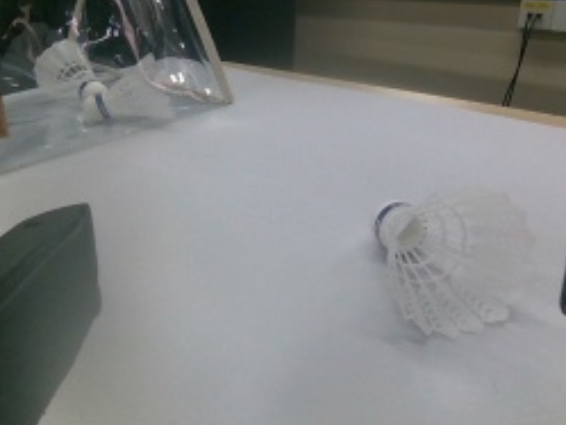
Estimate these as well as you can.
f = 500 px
(1) What depth would a depth sensor at the camera report for the counter at [535, 19]? Report lengths in inches. Just the number.
Solution: 46.3
(2) Say the depth of the point at [28, 148]. Report lengths in inches. Just the number.
Solution: 15.1
(3) What depth would a depth sensor at the camera report for the point at [137, 337]? Report lengths in inches. Just the number.
Solution: 8.3
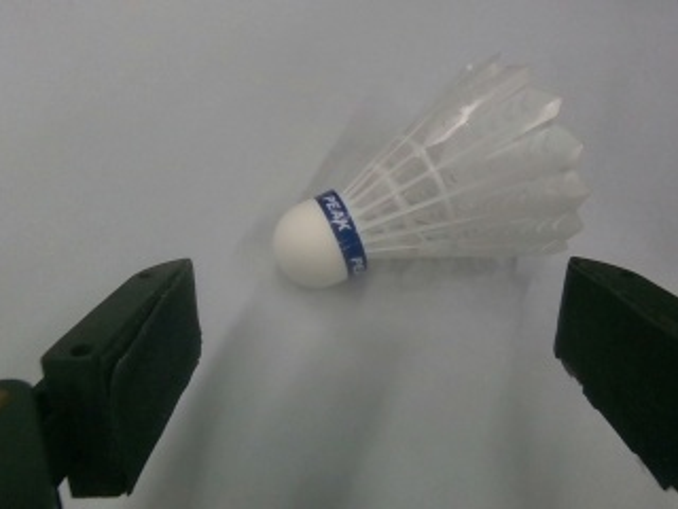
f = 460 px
(4) What depth would a depth sensor at the camera report for the shuttlecock at [433, 219]? Report lengths in inches. Just the number.
Solution: 4.9
(5) Say the depth of the point at [166, 331]. Report lengths in inches. Just the number.
Solution: 3.2
(6) What depth would a depth sensor at the camera report for the point at [513, 147]? Report lengths in inches. Just the number.
Solution: 4.7
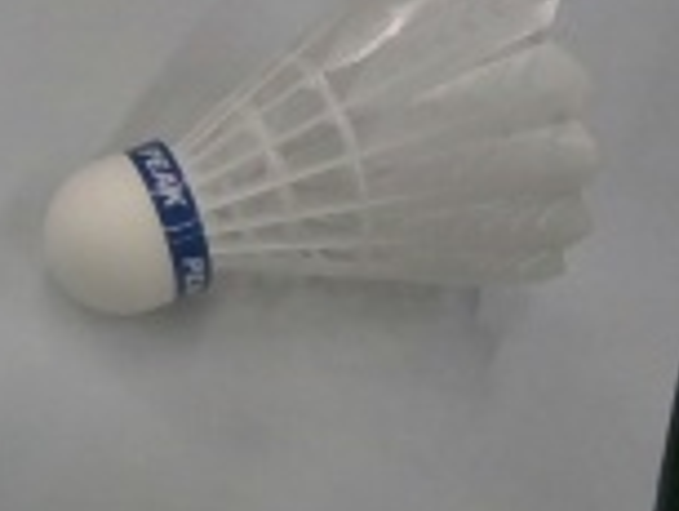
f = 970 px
(7) What depth would a depth sensor at the camera report for the shuttlecock at [339, 179]? Report lengths in inches. Just the number.
Solution: 6.0
(8) Say the depth of the point at [166, 68]. Report lengths in inches. Just the number.
Solution: 7.9
(9) What depth would a depth sensor at the camera report for the point at [122, 95]? Report lengths in inches. Just the number.
Solution: 7.5
